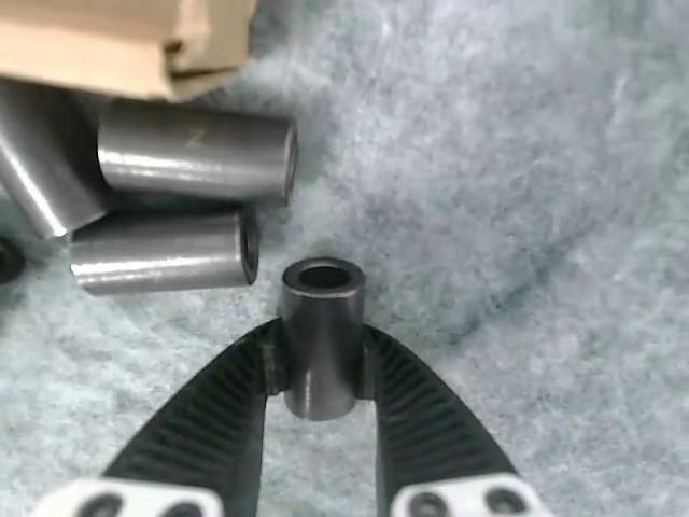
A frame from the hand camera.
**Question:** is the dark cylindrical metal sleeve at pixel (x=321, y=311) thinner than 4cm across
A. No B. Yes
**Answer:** B

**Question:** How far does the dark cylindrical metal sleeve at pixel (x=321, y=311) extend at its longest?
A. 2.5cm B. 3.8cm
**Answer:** B

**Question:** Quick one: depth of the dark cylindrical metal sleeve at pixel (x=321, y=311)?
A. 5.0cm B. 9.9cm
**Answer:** B

